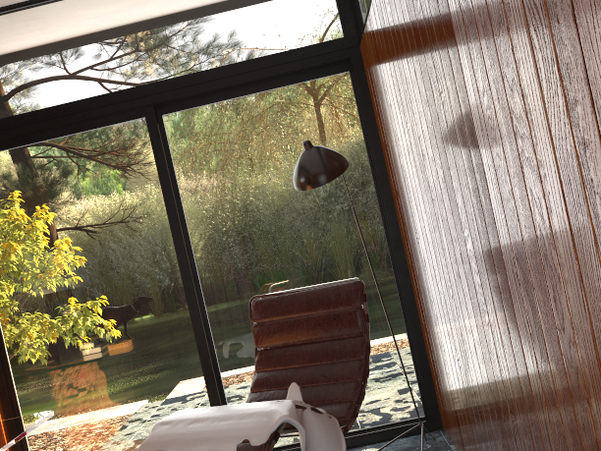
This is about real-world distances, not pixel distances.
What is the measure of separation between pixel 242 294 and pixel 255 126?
0.86 metres

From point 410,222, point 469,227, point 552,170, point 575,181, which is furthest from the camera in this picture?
point 410,222

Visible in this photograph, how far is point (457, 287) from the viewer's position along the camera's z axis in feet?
9.60

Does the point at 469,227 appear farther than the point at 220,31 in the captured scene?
No

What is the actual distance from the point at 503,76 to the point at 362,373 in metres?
2.09

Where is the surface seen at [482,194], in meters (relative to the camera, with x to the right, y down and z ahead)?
(0.45, -0.08, 2.18)

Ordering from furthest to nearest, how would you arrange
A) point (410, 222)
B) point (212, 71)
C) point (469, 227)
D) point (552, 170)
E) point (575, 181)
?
point (212, 71) > point (410, 222) > point (469, 227) > point (552, 170) > point (575, 181)

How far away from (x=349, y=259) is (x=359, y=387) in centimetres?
101

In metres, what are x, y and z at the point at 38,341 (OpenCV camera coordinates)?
(-1.35, 0.60, 4.43)

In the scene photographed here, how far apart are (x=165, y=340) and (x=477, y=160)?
264cm

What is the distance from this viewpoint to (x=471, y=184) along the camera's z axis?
7.53 ft

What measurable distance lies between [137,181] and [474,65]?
9.00ft

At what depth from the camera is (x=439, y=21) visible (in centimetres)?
226

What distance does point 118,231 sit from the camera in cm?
443

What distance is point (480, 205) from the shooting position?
224cm

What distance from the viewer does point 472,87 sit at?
2.04 metres

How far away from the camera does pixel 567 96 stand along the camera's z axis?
138cm

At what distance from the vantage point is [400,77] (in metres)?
3.20

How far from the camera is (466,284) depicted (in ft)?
8.91

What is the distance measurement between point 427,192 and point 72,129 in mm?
2107

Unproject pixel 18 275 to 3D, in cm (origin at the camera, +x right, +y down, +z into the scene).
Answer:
(-146, 26, 443)

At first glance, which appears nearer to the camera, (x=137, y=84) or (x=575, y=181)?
(x=575, y=181)

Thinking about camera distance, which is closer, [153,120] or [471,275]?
[471,275]
